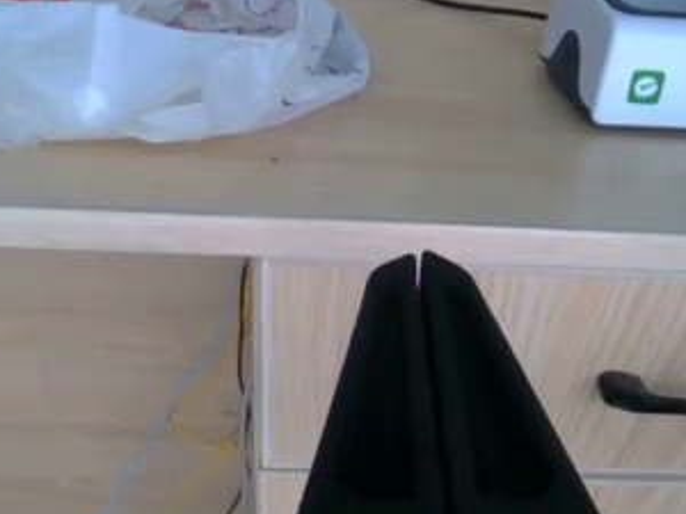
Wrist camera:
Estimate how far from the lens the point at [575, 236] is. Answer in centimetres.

It's roughly 29.9 centimetres from the lens.

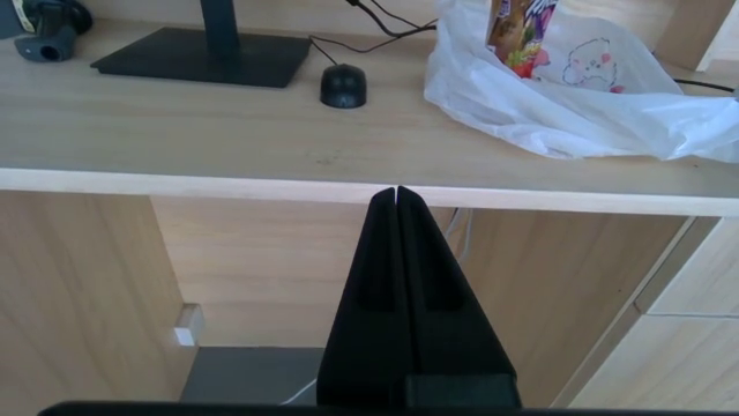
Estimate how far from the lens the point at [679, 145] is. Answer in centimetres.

It's roughly 26.9 centimetres from the lens.

